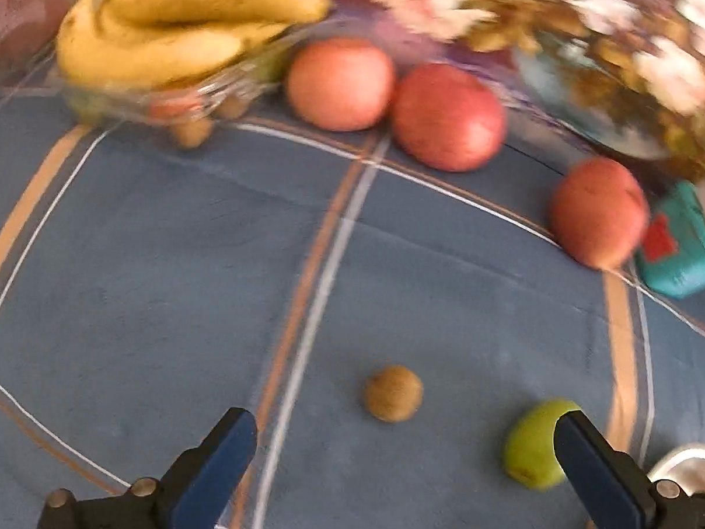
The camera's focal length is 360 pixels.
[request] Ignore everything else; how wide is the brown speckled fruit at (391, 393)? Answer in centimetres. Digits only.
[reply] 2.6
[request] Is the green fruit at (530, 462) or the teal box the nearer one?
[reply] green fruit
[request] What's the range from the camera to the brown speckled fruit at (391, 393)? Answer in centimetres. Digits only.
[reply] 15.0
